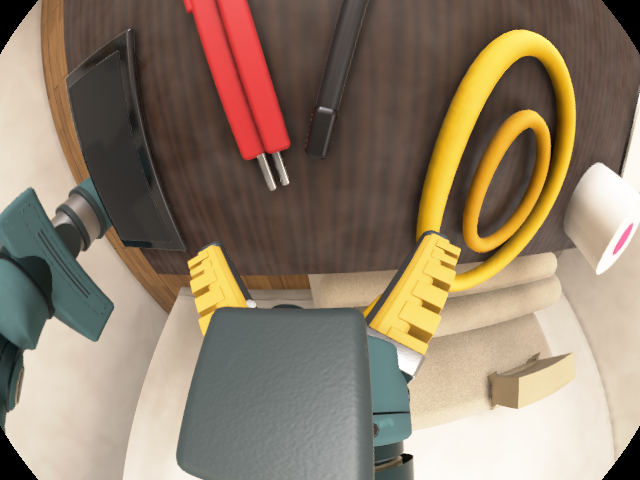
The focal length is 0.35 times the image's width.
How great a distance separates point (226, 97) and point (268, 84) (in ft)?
0.116

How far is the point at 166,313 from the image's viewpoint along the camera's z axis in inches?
81.99

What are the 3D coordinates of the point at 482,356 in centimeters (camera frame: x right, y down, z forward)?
(82.1, 58.9, 80.8)

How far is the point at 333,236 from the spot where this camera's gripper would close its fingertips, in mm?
119

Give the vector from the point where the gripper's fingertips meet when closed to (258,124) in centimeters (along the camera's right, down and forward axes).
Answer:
(-4.9, -10.1, 2.6)

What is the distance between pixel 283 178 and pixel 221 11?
0.161 meters

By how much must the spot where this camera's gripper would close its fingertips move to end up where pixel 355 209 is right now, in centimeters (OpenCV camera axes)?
(3.6, -4.0, 9.3)

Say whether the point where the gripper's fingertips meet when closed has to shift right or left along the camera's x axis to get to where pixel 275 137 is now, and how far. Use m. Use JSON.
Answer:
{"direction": "left", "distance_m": 0.036}

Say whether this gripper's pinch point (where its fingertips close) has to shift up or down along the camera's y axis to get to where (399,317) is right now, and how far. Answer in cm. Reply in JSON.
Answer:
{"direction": "down", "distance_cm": 2.0}

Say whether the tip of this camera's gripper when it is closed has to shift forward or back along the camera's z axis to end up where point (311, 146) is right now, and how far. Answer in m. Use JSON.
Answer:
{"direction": "forward", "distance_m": 0.035}

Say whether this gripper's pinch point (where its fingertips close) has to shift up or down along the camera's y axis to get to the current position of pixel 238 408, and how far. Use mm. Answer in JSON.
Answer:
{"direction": "down", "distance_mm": 17}

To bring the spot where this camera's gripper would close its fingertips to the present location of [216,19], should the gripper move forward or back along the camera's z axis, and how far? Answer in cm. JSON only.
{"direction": "back", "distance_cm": 3.3}

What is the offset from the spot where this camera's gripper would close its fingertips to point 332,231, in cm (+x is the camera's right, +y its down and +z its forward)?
(1.3, -1.8, 11.3)

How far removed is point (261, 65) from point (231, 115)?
0.047 metres

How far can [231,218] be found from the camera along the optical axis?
0.235 meters

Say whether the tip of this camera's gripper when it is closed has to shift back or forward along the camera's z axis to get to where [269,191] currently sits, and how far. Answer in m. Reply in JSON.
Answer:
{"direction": "forward", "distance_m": 0.082}

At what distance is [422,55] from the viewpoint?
12.1cm

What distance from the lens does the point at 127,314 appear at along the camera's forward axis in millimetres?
1498

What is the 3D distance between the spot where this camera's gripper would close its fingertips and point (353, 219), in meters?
0.111

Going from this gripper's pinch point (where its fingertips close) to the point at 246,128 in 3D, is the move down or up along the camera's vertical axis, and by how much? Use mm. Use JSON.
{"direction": "up", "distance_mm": 100}
